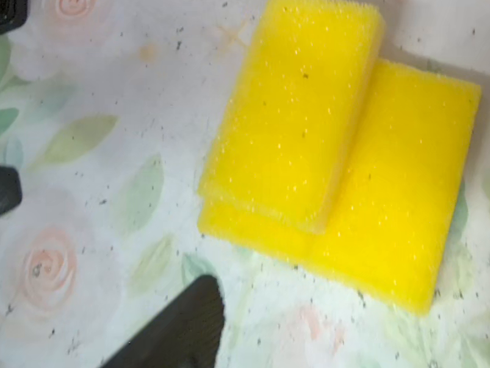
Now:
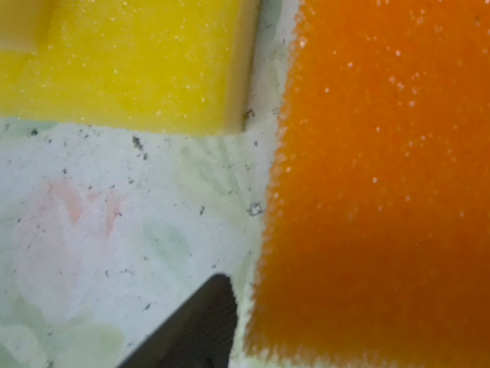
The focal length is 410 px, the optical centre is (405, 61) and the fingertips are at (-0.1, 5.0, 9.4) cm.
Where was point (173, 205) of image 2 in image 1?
[378, 346]
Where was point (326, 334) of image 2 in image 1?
out of view
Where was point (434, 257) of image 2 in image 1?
out of view
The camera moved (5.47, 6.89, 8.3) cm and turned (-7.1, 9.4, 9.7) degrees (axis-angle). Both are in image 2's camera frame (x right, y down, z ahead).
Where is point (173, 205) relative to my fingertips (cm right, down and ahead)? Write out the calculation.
Same point in image 1: (378, 346)
Lens distortion: small
Corrected for the turn = (378, 346) rotated by (7.1, -9.4, -9.7) degrees = (356, 286)
Disparity in x = 356 − 173 = 183 px
Pixels from centre = 356 − 405 = -49 px
Depth = (focal length × move right − pixels from centre × move ahead) ÷ disparity = (410 × 5.47 − (-49) × 8.3) ÷ 183 = (2242.7 − (-406.7)) ÷ 183 = 2649.4 ÷ 183 = 14.5 cm
Right of the camera ≈ -8.2 cm
Down from the camera ≈ 4.7 cm
From the fingertips = (right, down, depth) − fingertips = (-8.2, 4.7, 14.5) − (-0.1, 5.0, 9.4) = (-8.1, -0.3, 5.1) cm
Between the fingers? no
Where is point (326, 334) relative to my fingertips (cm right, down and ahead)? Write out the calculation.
Same point in image 1: out of view, so can't triangulate
Estimated depth ≈ 8.3 cm
Right of the camera ≈ -1.6 cm
Down from the camera ≈ 5.1 cm
From the fingertips = (right, down, depth) − fingertips = (-1.6, 5.1, 8.3) − (-0.1, 5.0, 9.4) = (-1.5, 0.1, -1.1) cm
Between the fingers? yes
